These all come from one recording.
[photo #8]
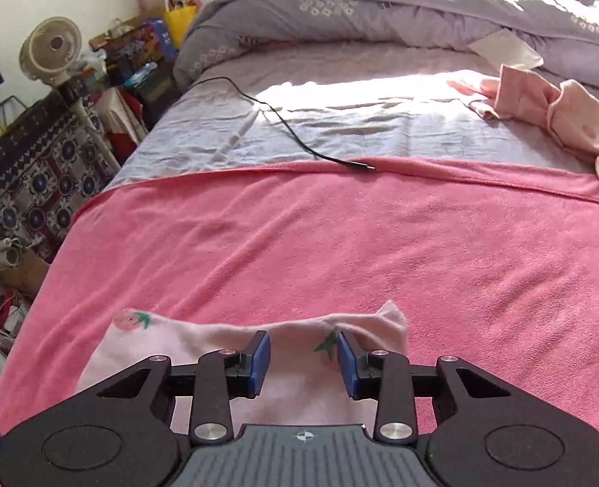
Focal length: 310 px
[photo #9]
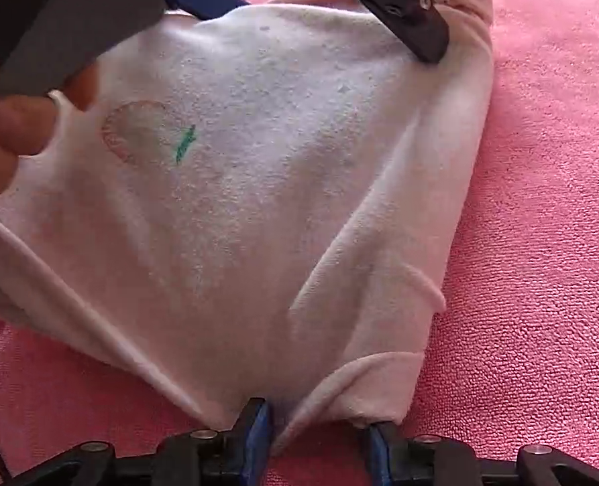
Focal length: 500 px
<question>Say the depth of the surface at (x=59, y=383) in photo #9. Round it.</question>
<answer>19 cm from the camera.</answer>
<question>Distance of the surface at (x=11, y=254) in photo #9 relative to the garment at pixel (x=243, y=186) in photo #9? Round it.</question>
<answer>Roughly 10 cm in a straight line.</answer>
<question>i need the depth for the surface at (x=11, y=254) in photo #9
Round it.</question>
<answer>17 cm, roughly.</answer>
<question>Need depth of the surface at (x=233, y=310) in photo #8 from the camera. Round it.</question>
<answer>Its depth is about 25 cm.</answer>
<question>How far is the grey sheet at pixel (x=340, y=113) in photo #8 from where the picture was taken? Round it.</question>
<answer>Its depth is about 44 cm.</answer>
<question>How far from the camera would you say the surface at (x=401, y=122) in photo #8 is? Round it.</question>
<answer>40 cm or so.</answer>
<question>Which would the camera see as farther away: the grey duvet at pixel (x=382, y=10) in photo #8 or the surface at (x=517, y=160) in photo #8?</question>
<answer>I'd go with the grey duvet at pixel (x=382, y=10) in photo #8.</answer>
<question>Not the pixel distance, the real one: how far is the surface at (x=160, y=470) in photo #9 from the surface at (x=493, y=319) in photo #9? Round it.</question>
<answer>Estimated: 12 cm.</answer>
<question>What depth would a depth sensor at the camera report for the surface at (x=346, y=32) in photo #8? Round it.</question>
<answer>Depth: 68 cm.</answer>
